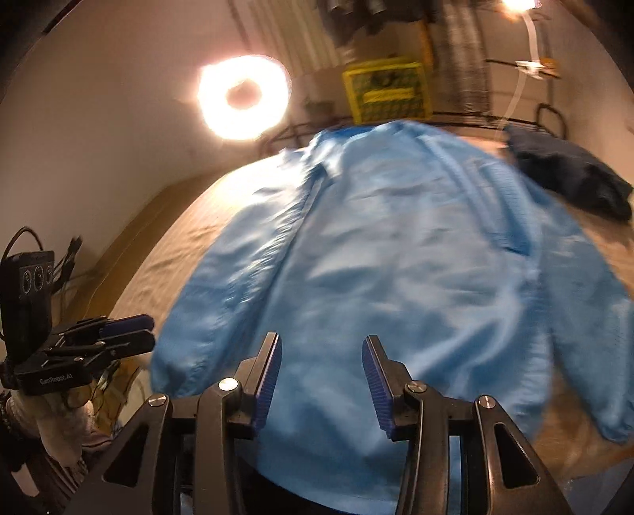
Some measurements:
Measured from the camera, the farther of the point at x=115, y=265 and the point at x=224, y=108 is the point at x=115, y=265.
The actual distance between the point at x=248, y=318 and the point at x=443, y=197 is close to 31.0 cm.
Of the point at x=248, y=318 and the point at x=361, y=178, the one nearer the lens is the point at x=248, y=318.
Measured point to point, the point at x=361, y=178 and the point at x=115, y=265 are 205.8 cm apart.
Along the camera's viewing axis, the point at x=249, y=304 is 27.7 cm out.
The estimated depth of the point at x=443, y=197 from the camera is 31.1 cm.
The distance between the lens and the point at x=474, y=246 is 24.0 cm.
